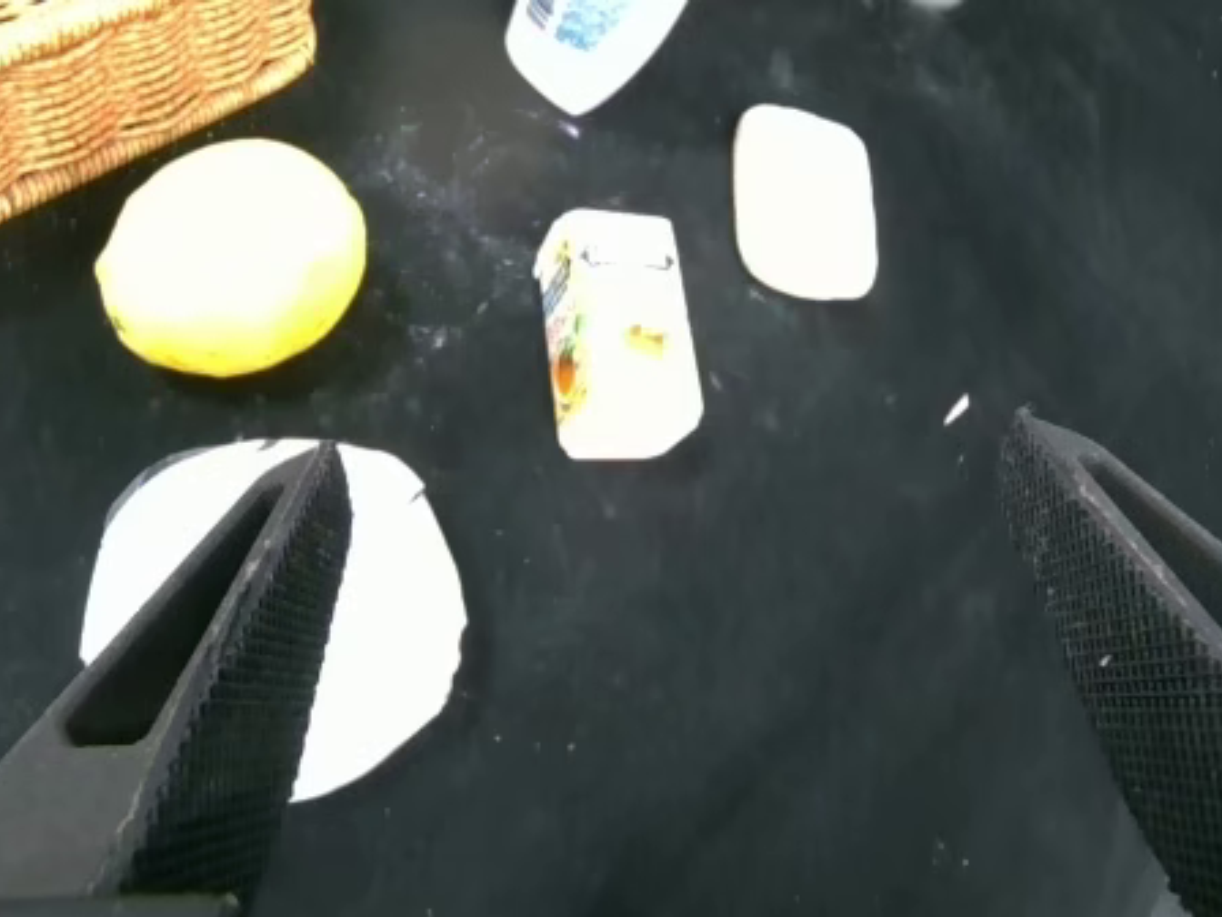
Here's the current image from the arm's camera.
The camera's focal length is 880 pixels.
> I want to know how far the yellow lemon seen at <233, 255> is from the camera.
25.0 centimeters
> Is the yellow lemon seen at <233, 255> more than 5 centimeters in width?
yes
